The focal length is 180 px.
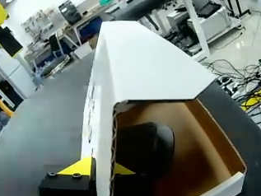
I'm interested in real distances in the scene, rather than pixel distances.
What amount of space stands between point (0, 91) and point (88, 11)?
9.775ft

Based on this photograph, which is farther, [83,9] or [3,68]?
[83,9]

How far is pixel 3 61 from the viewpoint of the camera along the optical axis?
3.336 metres

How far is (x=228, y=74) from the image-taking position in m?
1.262

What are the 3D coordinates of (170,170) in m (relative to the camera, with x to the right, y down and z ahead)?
(0.043, 0.072, 0.161)

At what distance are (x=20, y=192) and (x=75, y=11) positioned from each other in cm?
448.5

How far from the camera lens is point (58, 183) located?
0.239ft

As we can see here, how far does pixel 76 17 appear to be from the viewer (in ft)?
12.921

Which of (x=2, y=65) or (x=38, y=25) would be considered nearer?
(x=2, y=65)

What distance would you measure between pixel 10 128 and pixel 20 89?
373.1cm

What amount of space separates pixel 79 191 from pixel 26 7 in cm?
541.5

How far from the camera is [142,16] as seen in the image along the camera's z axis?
119.1 centimetres

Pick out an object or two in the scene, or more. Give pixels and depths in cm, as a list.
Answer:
- dark phone stand [150,146]: 19.5 cm

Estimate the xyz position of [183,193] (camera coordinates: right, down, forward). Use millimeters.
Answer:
(52, 85, 137)

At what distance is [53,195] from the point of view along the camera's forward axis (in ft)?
0.220

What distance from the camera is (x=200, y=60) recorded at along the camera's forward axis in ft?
5.143

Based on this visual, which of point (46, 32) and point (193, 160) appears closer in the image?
point (193, 160)

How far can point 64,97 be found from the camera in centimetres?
45.9
